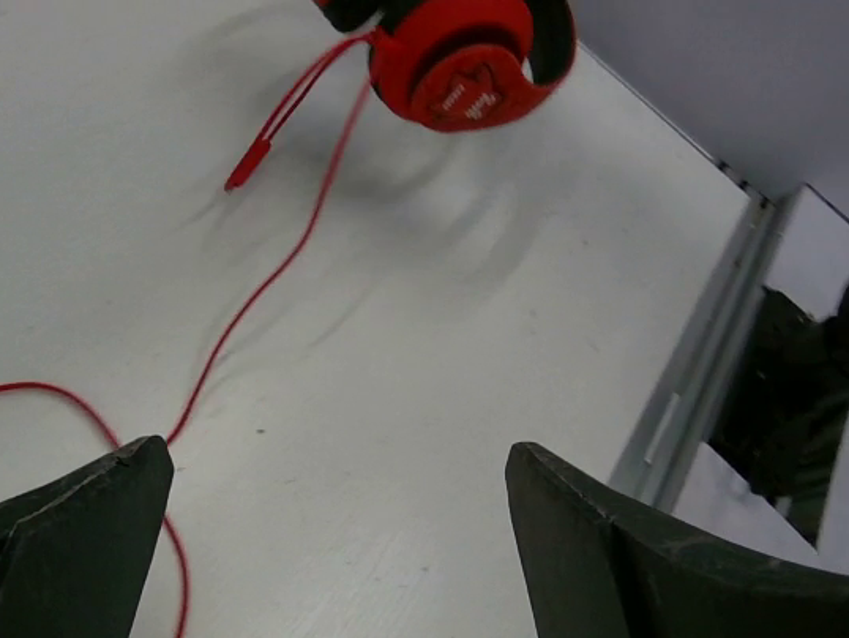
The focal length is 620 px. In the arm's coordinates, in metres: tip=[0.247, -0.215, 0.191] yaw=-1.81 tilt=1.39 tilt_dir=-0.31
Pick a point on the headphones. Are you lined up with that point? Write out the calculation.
Headphones: pixel (448, 59)
Going straight down, the gripper lands at: (219, 581)
Offset right in the image: about 0.066 m
Offset up in the image: about 0.236 m
Image right, in the arm's axes = (cos(yaw), sin(yaw)) = (cos(-1.81), sin(-1.81)) = (-0.237, -0.972)
Image up, in the arm's axes = (-sin(yaw), cos(yaw)) = (0.972, -0.237)
Move = offset right * image right + offset up * image up = 0.066 * (-0.237, -0.972) + 0.236 * (0.972, -0.237) = (0.214, -0.120) m
Target = tip + move = (0.247, -0.215) + (0.214, -0.120) = (0.461, -0.335) m
Length of the move = sqrt(0.214^2 + (-0.120)^2) = 0.245 m
Lined up (within 0.02 m)? 0.245 >= 0.02, so no
